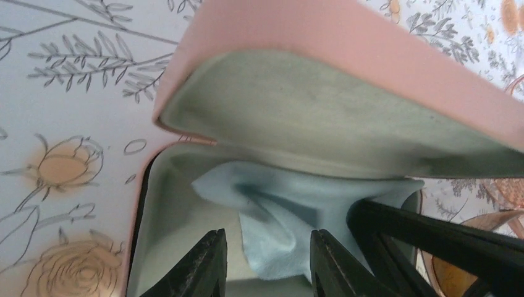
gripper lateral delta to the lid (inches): right by 0.3
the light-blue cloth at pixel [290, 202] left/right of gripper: right
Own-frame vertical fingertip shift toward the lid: up
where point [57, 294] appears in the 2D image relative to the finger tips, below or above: below
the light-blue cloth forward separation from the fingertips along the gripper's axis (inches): 1.2
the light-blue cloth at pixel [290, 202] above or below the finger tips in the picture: above
